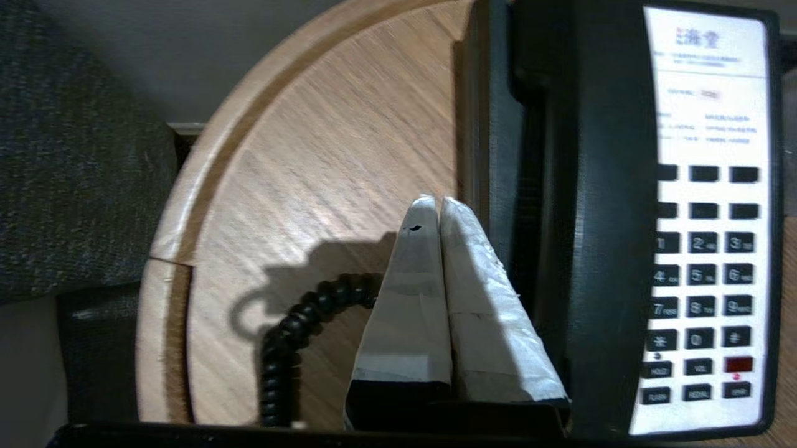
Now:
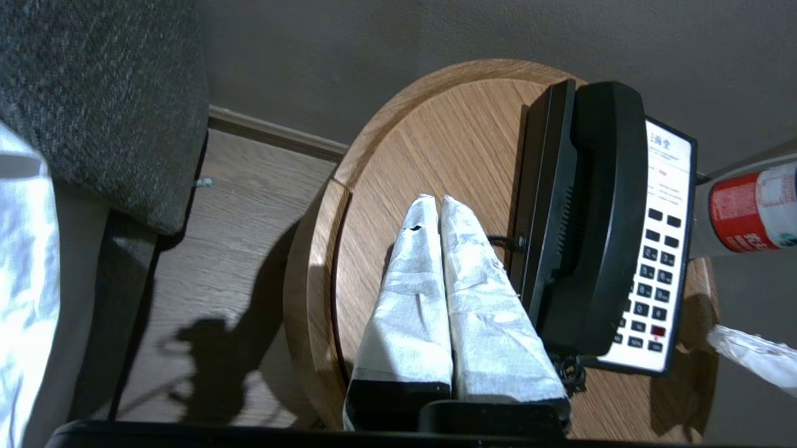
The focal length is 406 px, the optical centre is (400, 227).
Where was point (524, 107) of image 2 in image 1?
[455, 44]
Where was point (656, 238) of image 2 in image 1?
[712, 212]
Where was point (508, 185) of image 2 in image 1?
[446, 179]
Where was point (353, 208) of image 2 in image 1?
[199, 288]
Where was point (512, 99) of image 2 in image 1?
[433, 39]
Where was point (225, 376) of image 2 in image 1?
hidden
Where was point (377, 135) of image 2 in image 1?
[212, 170]
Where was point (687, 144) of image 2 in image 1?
[756, 26]
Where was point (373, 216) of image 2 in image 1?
[233, 288]
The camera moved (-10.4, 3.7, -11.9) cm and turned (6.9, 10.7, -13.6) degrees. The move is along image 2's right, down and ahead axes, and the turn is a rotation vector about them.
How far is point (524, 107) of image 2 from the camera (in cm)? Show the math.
In image 1: (455, 44)
Lens distortion: small
Corrected for the turn = (455, 44) rotated by (-6.9, -10.7, 13.6) degrees = (412, 110)
Parallax in x = 412 - 524 = -112 px
Pixels from centre = 412 - 400 = 12 px
Depth = (focal length * move right - pixels from centre * move ahead) / parallax = (406 * (-10.4) - 12 * (-11.9)) / (-112) = (-4222.4 - (-142.8)) / (-112) = -4079.6 / (-112) = 36.4 cm
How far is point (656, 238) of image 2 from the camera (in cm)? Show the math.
In image 1: (712, 212)
Lens distortion: small
Corrected for the turn = (712, 212) rotated by (-6.9, -10.7, 13.6) degrees = (599, 318)
Parallax in y = 318 - 238 = 80 px
Pixels from centre = 318 - 227 = 91 px
Depth = (focal length * move down - pixels from centre * move ahead) / parallax = (406 * 3.7 - 91 * (-11.9)) / 80 = (1502.2 - (-1082.9)) / 80 = 2585.1 / 80 = 32.3 cm
